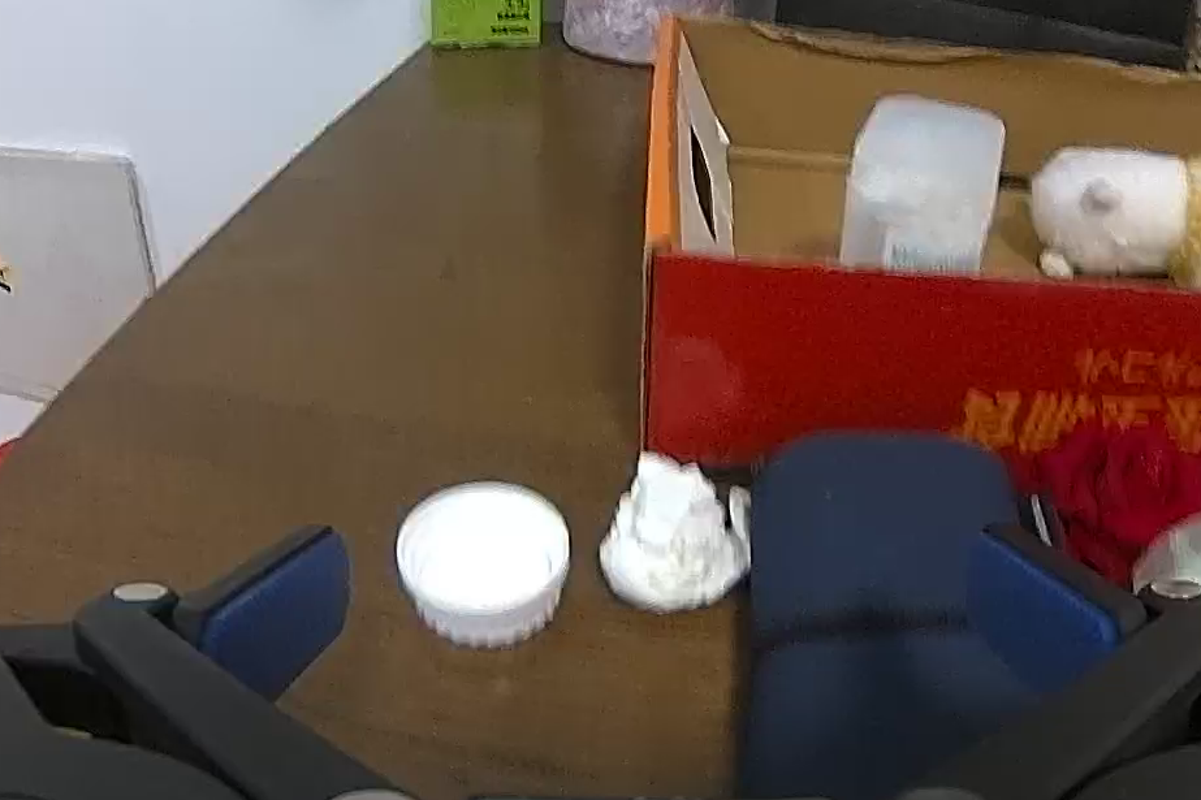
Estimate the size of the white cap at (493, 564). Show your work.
Actual size ≈ 4.1 cm
Edges: (398, 564), (567, 564)
Size in the image = 567 - 398 = 169 px
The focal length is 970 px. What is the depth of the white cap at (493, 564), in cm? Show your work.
Depth = focal length × actual size / size in the image = 970 × 4.1 / 169 = 23.5 cm
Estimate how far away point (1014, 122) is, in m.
0.449
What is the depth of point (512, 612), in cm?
21.5
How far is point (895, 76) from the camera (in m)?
0.442
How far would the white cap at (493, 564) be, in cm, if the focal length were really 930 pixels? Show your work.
Depth = focal length × actual size / size in the image = 930 × 4.1 / 169 = 22.6 cm
